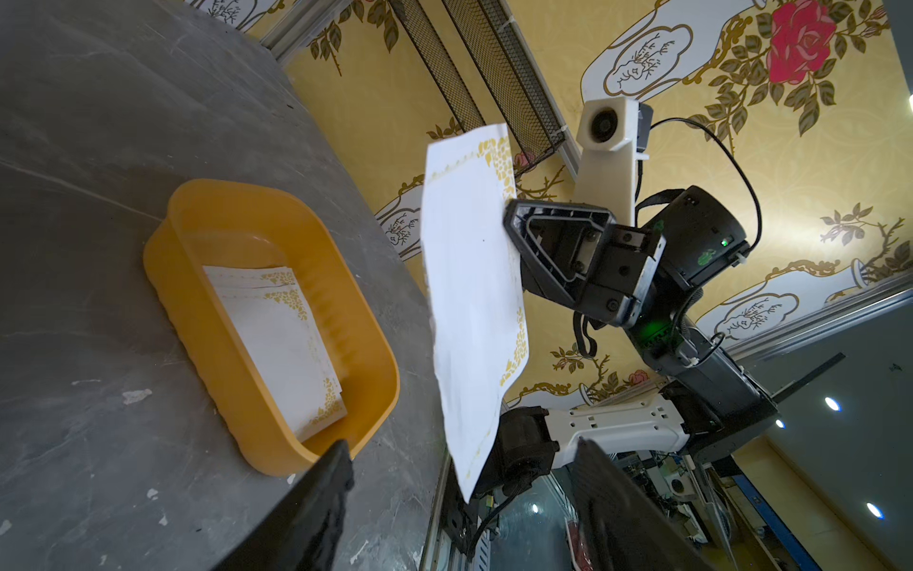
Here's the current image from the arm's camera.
**Compute the lateral displacement of the paper at (261, 296) from the center of the fingertips. (Unit: centimeters)**
19.5 cm left

**how much further forward from fingertips to the paper at (261, 296)
(Unit: centimeters)**
21.0 cm

